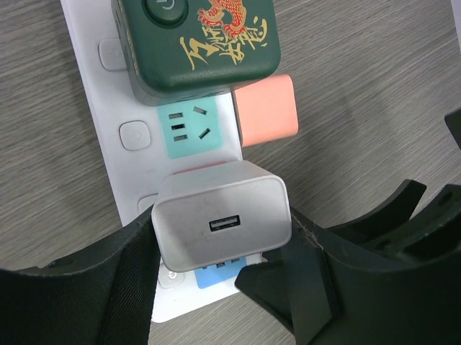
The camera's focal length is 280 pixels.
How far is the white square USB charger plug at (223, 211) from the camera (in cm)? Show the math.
Actual size ≈ 5.3 cm
Endpoints: (155, 229), (287, 195)
Size in pixels = sqrt((287 - 155)^2 + (229 - 195)^2) = 136 px
Depth = focal length * actual size / size in pixels = 280 * 5.3 / 136 = 10.9 cm
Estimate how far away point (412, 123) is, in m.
0.273
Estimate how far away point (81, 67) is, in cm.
14.0
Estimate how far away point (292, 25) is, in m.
0.212
